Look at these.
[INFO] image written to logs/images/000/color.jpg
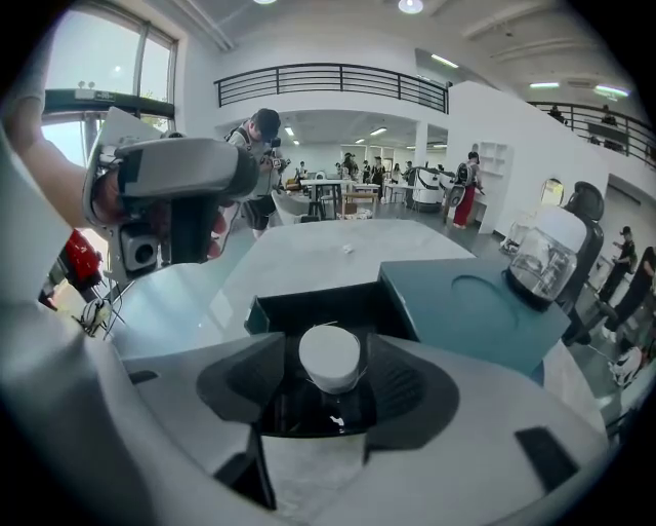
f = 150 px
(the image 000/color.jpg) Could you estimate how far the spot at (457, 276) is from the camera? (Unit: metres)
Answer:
0.14 meters
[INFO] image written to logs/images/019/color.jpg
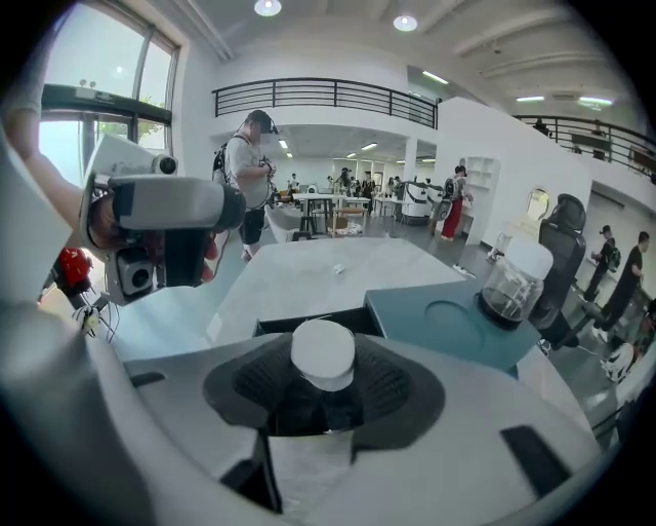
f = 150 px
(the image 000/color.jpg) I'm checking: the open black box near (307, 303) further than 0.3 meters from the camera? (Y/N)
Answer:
N
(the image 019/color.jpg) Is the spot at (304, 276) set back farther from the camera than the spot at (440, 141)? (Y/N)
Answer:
N
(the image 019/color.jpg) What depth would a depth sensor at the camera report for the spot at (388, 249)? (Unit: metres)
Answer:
0.56 meters
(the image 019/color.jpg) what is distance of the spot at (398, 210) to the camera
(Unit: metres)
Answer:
3.52 meters
